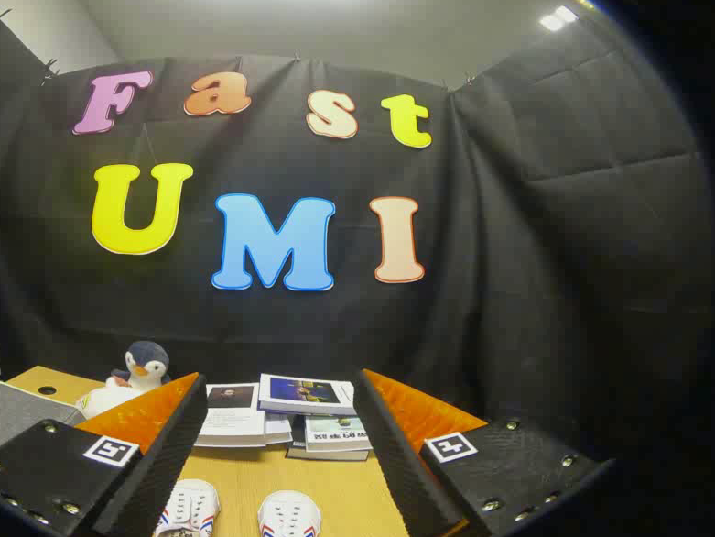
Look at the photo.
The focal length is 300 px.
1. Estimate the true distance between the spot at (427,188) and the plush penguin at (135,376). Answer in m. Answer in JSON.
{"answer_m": 1.090}
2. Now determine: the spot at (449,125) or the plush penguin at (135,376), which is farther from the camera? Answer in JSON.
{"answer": "spot at (449,125)"}
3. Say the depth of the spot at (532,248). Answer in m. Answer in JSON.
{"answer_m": 0.803}
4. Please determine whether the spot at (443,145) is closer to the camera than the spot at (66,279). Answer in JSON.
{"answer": false}
